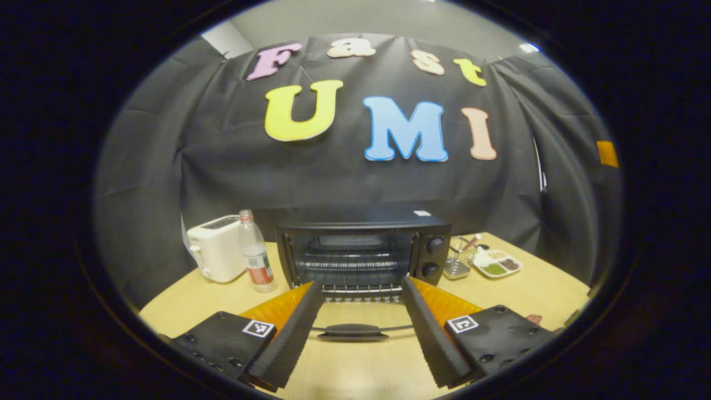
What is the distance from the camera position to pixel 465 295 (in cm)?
30.8

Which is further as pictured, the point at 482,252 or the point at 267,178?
the point at 267,178

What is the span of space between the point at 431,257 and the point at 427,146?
21.24 inches

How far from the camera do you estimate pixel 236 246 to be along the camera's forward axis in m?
0.415

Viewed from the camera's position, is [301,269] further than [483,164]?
No

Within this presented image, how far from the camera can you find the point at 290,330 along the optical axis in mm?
66

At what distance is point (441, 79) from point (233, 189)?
1196mm

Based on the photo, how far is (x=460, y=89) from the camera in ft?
2.076

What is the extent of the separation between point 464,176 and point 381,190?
1.314 ft

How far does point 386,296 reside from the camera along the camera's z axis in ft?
1.138

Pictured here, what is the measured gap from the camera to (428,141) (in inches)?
26.08

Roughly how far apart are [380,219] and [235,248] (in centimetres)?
41.6

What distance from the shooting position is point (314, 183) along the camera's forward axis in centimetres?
66.8

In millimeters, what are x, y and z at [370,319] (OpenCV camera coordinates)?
(27, 264, 284)

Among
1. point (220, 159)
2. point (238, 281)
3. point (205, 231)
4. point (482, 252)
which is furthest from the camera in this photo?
point (220, 159)

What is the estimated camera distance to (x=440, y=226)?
0.319 meters

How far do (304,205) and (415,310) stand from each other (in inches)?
25.28

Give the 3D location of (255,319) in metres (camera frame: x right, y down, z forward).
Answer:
(-0.060, 0.077, 0.070)

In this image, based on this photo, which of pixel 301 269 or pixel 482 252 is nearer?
pixel 301 269

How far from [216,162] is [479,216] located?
50.55 inches

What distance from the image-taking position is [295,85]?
625mm

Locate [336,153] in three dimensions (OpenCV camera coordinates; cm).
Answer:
(-7.8, -21.9, 65.3)

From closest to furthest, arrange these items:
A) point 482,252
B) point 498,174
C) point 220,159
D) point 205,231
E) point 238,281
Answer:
point 205,231 < point 238,281 < point 482,252 < point 220,159 < point 498,174
